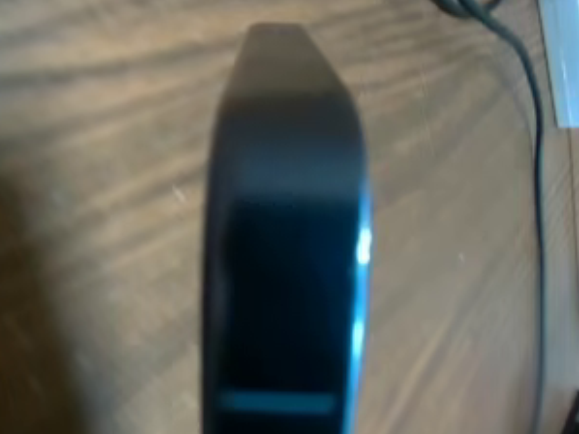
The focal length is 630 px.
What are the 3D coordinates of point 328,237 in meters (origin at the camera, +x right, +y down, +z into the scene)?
(0.003, 0.002, 0.047)

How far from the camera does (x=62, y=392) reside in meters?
0.133

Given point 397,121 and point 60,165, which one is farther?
point 397,121

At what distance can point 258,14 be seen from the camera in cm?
19.0

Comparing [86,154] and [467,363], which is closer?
[86,154]

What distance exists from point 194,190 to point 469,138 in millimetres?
203

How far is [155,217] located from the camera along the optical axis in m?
0.156

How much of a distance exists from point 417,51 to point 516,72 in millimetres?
138

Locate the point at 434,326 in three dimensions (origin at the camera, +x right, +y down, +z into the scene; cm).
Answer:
(6.7, 5.2, 29.9)

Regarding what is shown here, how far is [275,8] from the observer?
197mm

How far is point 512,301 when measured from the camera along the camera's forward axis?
39.5 cm

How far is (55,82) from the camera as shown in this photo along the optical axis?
13.3cm

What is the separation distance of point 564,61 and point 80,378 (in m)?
0.402

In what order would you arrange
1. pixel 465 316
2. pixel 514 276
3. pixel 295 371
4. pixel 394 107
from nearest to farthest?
pixel 295 371 → pixel 394 107 → pixel 465 316 → pixel 514 276

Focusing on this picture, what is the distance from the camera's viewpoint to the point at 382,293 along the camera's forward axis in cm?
25.5

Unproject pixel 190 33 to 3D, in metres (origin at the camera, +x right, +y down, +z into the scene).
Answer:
(-0.026, -0.048, 0.166)

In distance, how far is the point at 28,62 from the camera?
0.128 m

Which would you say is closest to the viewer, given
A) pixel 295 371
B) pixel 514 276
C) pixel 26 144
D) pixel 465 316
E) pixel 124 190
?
pixel 295 371

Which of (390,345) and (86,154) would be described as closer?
(86,154)

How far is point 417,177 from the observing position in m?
0.280

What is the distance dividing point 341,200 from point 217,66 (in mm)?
135

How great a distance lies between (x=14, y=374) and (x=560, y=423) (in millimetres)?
483

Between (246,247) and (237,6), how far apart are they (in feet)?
0.491
